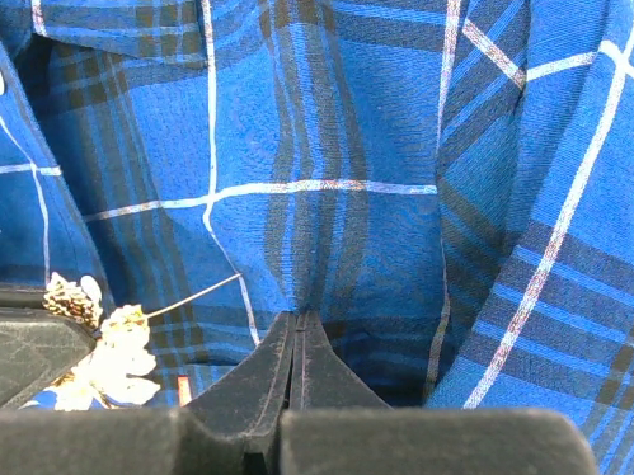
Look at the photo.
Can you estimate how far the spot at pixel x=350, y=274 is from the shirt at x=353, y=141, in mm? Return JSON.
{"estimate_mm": 41}

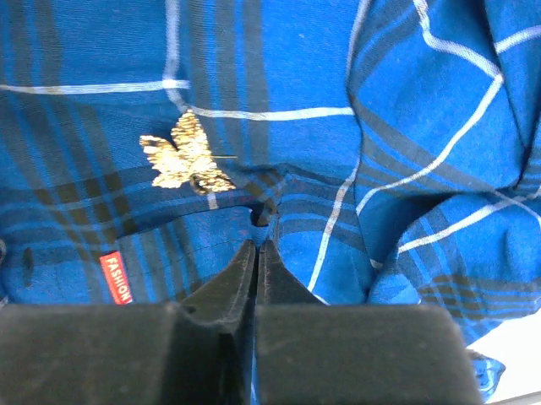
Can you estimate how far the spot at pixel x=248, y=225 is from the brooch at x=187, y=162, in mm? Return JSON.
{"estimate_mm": 42}

